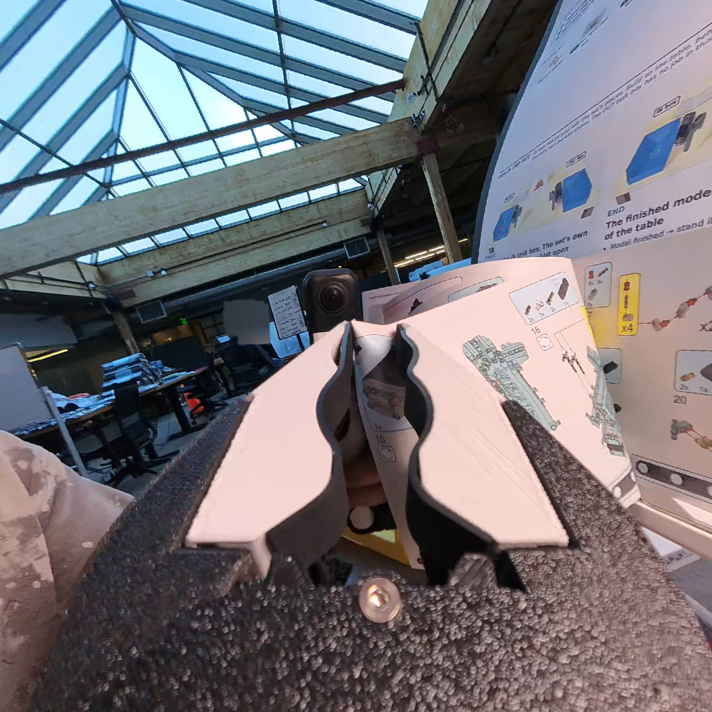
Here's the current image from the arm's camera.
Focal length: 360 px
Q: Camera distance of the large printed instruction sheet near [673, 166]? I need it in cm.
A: 17.8 cm
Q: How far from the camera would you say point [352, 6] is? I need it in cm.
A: 472.9 cm
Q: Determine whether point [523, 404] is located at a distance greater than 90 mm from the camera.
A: Yes
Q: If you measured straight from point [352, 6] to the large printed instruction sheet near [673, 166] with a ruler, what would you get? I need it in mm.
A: 6255 mm
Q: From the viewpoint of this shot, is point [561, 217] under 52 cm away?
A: Yes
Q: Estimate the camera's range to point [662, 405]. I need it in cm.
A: 16.4 cm
